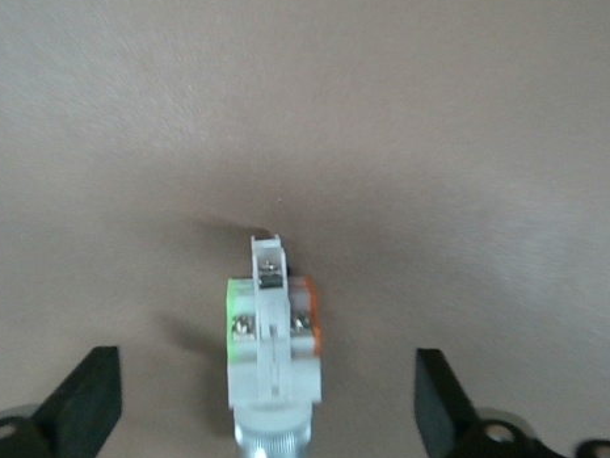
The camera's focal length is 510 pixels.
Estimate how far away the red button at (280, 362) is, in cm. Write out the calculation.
Real size ≈ 2.9 cm
Endpoints: (227, 365), (320, 361)
Size in pixels = √((320 − 227)² + (365 − 361)²) = 93 px
Depth = focal length × real size / size in pixels = 510 × 2.9 / 93 = 15.9 cm
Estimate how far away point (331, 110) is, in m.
0.19
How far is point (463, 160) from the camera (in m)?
0.20
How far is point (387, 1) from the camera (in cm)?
19.1
